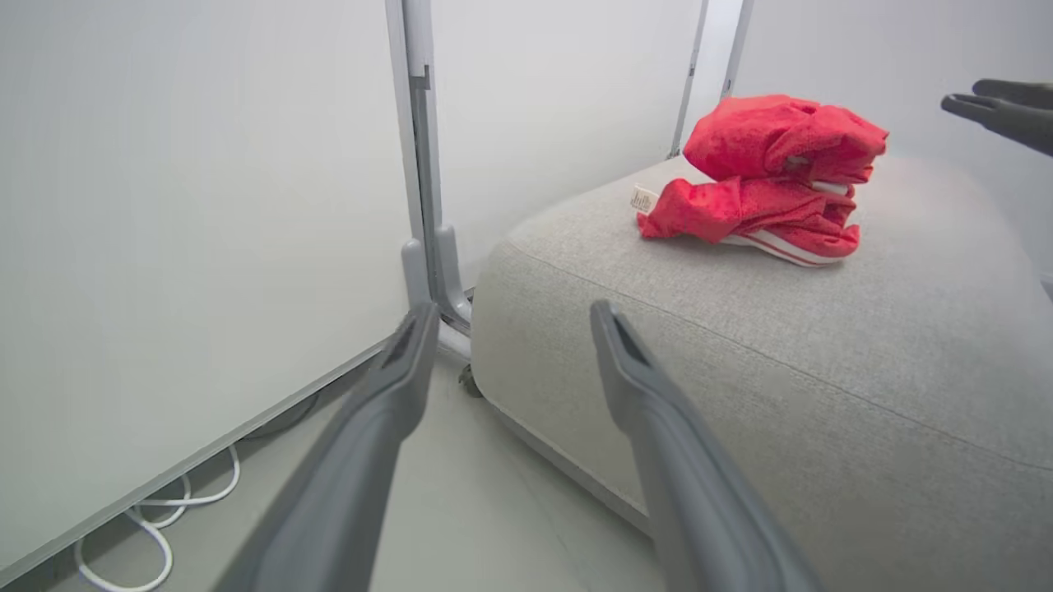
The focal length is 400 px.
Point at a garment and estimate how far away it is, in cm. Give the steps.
Pixel: (776, 142)
Endpoints: (750, 244), (776, 95)
Size in the image = sqrt((776 - 750)^2 + (244 - 95)^2) = 151 px
Real size: about 13.4 cm
Depth = focal length * real size / size in the image = 400 * 13.4 / 151 = 35.5 cm
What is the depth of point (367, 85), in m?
0.536
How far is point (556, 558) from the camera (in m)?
0.493
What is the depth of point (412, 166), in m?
0.643
